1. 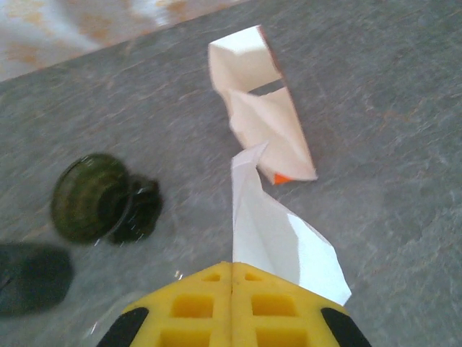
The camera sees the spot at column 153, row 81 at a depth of 45.2 cm.
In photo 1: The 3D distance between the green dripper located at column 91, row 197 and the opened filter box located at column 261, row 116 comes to 23.1 cm.
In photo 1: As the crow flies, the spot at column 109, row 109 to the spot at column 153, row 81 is 8.4 cm.
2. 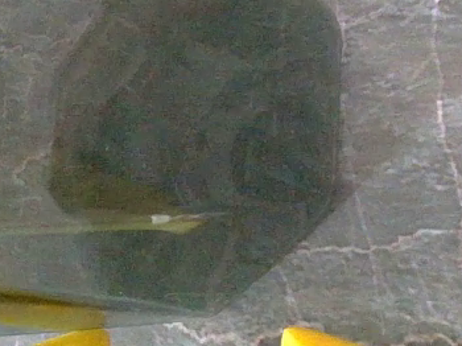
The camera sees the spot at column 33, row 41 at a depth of 16.0 cm.
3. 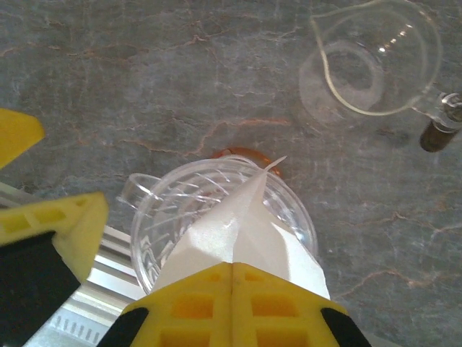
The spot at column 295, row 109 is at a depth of 30.3 cm.
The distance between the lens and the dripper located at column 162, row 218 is 16.1 cm.
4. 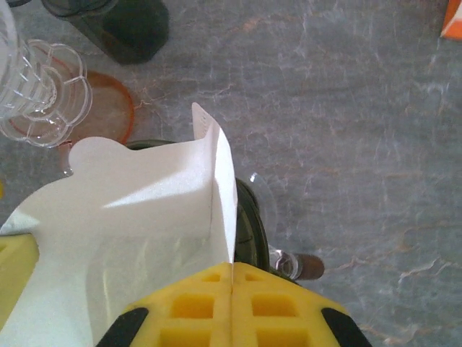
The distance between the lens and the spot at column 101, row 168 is 12.0 cm.
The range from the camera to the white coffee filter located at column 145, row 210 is 12.1 cm.
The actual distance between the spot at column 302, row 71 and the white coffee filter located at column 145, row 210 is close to 25.0 cm.
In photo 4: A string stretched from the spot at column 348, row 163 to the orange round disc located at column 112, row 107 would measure 27.8 cm.
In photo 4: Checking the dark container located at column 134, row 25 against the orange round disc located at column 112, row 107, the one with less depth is the dark container.
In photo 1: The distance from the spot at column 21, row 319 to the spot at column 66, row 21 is 44.6 cm.
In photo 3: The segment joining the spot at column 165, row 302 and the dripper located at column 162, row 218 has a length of 9.7 cm.
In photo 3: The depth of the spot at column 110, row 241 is 34.6 cm.
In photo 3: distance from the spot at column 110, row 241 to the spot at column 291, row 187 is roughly 22.9 cm
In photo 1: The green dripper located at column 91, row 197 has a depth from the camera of 34.8 cm.
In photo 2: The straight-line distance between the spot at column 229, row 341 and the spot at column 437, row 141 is 6.0 cm.
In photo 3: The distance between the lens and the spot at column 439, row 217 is 30.3 cm.
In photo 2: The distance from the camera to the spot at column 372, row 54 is 10.7 cm.
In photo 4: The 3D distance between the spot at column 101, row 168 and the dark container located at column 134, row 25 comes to 22.3 cm.
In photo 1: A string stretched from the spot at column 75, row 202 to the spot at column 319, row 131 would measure 31.4 cm.
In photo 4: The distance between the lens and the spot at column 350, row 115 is 29.5 cm.
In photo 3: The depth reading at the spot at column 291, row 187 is 31.5 cm.
